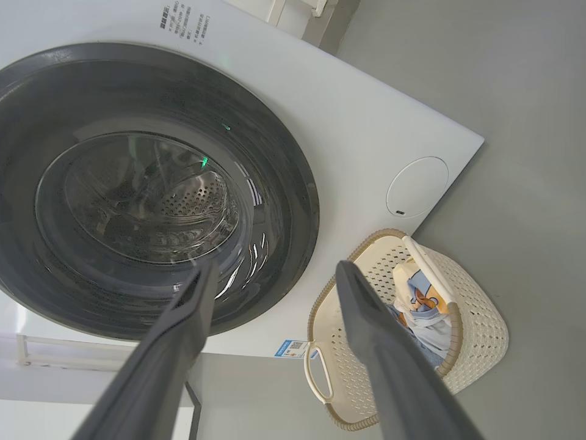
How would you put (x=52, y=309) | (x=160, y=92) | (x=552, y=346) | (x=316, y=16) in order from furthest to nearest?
1. (x=316, y=16)
2. (x=52, y=309)
3. (x=552, y=346)
4. (x=160, y=92)

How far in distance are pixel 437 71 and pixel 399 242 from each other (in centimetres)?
38.4

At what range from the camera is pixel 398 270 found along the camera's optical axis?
1.409 ft

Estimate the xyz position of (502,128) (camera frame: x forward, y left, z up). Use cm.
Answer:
(47.2, -31.4, 13.8)

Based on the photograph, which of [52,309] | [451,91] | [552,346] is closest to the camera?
[552,346]

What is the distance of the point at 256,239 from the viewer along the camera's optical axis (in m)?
0.439

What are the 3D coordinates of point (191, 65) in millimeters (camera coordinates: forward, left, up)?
(280, 98, 149)

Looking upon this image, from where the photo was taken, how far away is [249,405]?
3.255 feet

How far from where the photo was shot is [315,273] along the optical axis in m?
0.537

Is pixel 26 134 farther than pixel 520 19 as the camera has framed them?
No

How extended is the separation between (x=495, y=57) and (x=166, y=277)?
26.07 inches

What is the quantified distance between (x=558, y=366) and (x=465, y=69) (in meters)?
0.483

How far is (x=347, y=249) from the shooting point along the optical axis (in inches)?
20.56

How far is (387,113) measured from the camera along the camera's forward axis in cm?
40.0

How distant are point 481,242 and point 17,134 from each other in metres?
0.613

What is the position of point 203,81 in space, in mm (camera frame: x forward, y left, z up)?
(291, 89, 138)

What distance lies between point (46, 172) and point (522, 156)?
633 mm

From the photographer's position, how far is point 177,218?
1.566ft

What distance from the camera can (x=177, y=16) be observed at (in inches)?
11.19

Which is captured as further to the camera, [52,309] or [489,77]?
[489,77]

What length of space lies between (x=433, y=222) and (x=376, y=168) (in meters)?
0.176

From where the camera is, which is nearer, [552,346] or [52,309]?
[552,346]

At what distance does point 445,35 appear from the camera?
621mm
